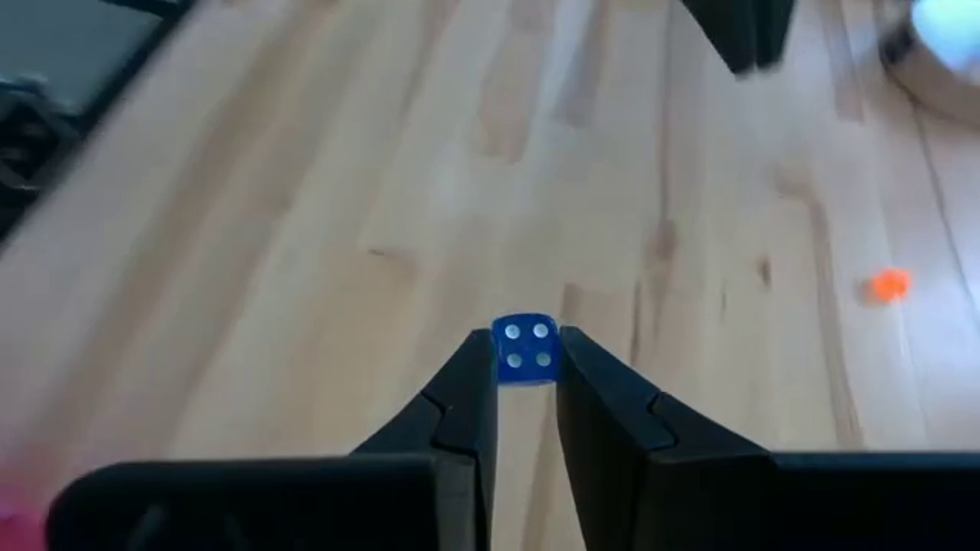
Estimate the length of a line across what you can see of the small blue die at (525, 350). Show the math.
True span ≈ 1.5 cm
Opposite edges: (525, 314), (525, 384)
Span in pixels = 384 − 314 = 70 px
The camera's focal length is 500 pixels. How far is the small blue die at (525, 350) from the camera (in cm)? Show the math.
Distance = focal length × true span / span in pixels = 500 × 1.5 / 70 = 10.7 cm
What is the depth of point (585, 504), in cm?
8.3
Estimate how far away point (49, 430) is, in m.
0.240
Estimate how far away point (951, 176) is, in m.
0.382
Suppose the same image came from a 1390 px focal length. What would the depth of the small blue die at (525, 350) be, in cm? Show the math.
Distance = focal length × true span / span in pixels = 1390 × 1.5 / 70 = 29.8 cm
